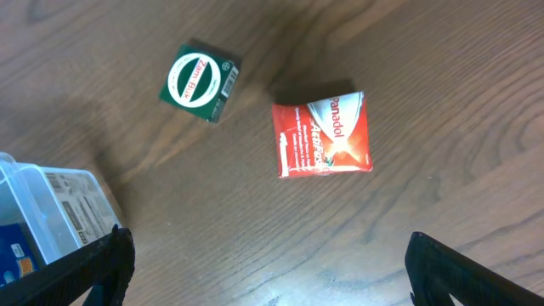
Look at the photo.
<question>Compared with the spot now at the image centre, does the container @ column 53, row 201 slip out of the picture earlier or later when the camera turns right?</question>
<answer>Earlier.</answer>
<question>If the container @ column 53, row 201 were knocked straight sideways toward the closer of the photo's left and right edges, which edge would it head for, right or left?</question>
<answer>Left.</answer>
